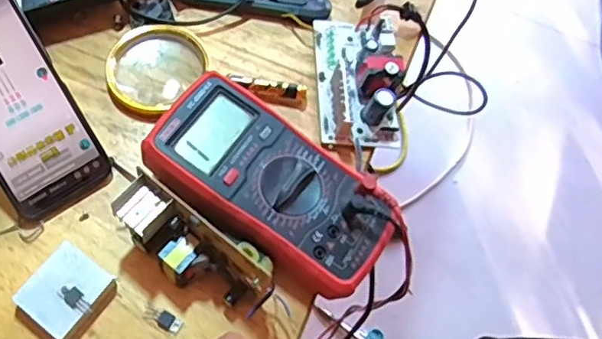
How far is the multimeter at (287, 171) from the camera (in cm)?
42.4
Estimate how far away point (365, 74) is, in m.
0.48
